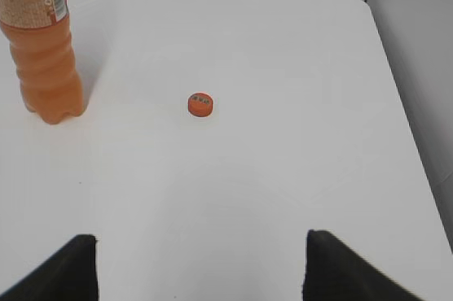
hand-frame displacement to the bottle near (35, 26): Left: 12.8 cm / up: 5.3 cm / forward: 24.4 cm
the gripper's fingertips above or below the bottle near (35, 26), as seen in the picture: Below
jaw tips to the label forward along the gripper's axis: 23.7 cm
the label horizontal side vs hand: Left
